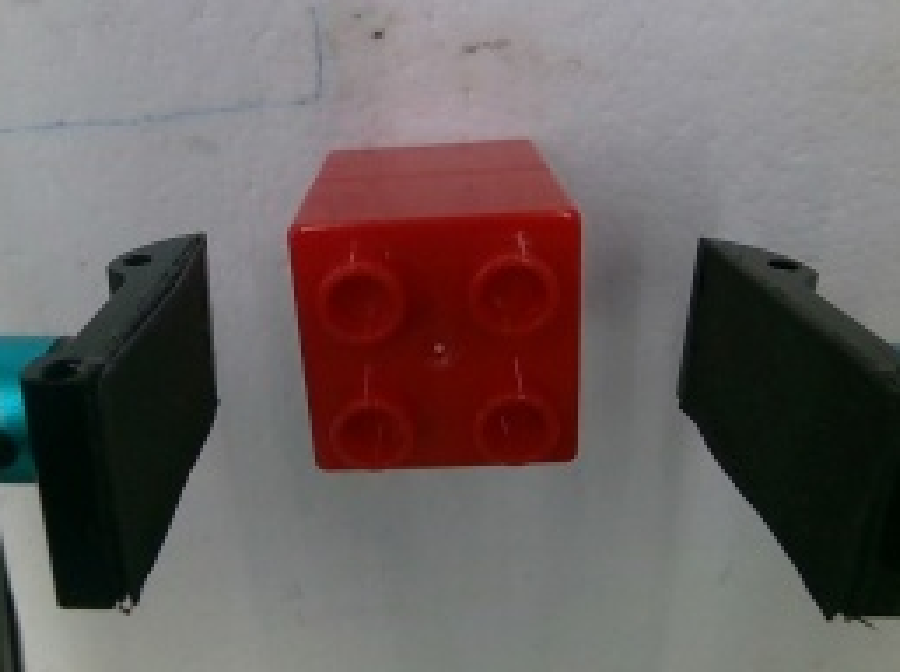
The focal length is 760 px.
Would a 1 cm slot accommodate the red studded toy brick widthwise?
Nope
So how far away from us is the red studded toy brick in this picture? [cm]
8.0 cm
